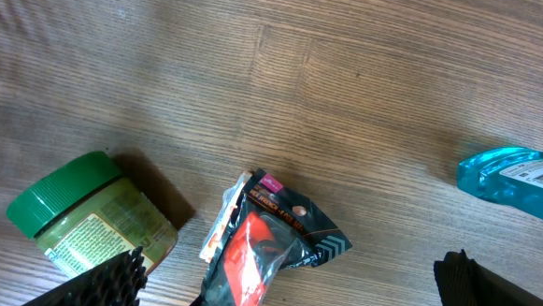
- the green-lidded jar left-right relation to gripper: left
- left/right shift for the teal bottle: right 14.8 centimeters
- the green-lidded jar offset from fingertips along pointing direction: 7.4 centimeters
